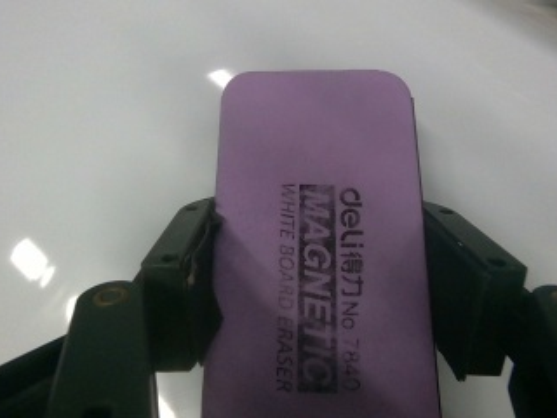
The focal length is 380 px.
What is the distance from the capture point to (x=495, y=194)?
128 mm

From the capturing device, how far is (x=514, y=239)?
0.405 ft

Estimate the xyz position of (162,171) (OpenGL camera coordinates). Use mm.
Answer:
(-41, 13, -135)

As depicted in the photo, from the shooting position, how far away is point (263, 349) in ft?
0.26

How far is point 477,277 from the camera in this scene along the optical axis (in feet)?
0.22

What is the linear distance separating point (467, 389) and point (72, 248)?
0.13m

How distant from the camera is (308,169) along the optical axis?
0.289 ft

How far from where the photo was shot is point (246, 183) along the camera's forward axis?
8.9 centimetres

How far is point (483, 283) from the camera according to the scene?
67mm

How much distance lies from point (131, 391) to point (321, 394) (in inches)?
1.67

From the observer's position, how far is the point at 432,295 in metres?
0.08

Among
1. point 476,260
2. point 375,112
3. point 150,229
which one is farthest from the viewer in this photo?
point 150,229

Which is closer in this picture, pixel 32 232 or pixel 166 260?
pixel 166 260

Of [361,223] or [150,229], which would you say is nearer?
[361,223]

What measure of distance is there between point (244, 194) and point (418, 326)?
0.05 meters

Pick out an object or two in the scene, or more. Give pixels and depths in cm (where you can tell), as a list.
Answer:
- eraser (317, 216): 8.5 cm
- board (39, 131)

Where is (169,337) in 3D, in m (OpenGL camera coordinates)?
(-0.021, -0.024, -0.072)

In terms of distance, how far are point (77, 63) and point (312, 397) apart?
0.480 ft
